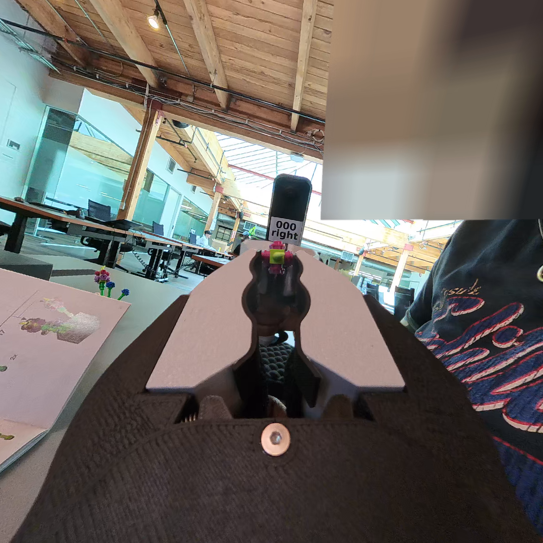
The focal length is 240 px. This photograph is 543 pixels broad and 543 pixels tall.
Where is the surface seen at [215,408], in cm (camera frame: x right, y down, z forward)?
(-1.3, 3.2, 5.8)

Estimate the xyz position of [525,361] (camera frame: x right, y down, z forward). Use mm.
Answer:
(156, 56, 145)

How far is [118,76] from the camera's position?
414.1cm

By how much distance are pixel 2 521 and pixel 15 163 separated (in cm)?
617.1

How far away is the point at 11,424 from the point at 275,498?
21.9 cm

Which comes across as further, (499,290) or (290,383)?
(290,383)

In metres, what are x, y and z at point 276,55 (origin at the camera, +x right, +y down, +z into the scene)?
(0.075, -2.760, 3.140)

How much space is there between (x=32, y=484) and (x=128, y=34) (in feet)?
16.214

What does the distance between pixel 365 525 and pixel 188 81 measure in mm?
5279

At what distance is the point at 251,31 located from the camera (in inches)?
115.23

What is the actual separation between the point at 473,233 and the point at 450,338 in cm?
12.1

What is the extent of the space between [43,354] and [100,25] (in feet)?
17.438

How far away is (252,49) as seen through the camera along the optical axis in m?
3.164

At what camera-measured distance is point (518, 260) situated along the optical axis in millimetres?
190

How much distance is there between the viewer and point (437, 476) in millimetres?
43

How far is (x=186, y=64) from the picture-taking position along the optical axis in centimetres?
374.2

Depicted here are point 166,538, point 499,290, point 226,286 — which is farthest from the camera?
point 499,290

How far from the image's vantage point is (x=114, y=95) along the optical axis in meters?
4.187

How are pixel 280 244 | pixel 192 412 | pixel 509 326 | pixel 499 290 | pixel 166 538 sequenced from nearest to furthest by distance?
pixel 166 538 < pixel 192 412 < pixel 280 244 < pixel 509 326 < pixel 499 290

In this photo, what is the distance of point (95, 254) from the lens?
4.290m

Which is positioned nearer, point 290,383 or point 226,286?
point 226,286

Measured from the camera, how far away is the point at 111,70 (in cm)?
417.4

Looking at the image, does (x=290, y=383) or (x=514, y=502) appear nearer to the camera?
(x=514, y=502)
